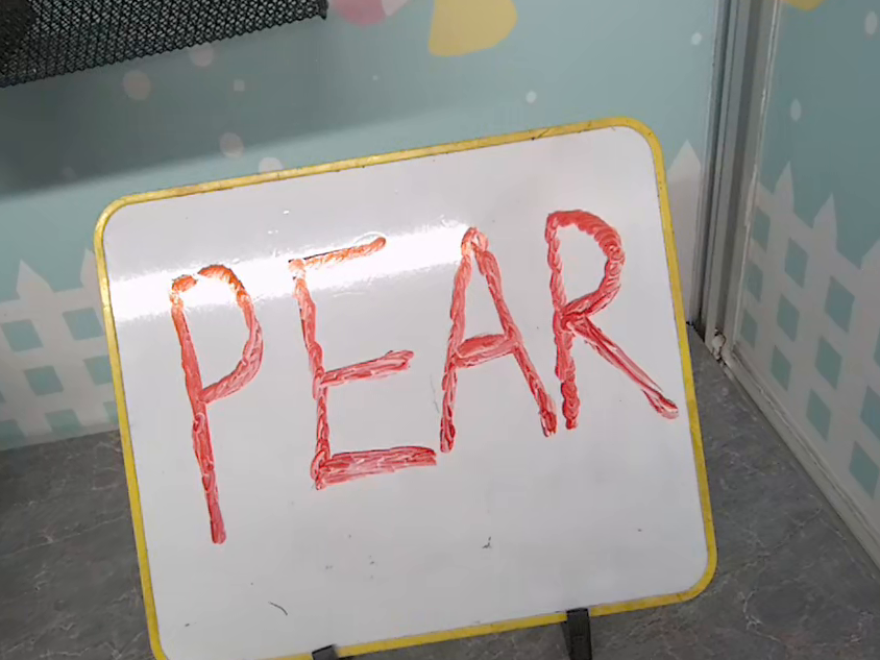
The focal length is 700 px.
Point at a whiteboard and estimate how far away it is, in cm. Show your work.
Pixel: (399, 541)
Endpoints: (124, 443), (687, 355)
Span in pixels = √((687 − 124)² + (443 − 355)²) = 570 px
Real span ≈ 35.1 cm
Distance = focal length × real span ÷ span in pixels = 700 × 35.1 ÷ 570 = 43.1 cm
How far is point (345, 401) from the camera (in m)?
0.433
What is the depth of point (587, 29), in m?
0.578
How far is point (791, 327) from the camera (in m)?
0.603
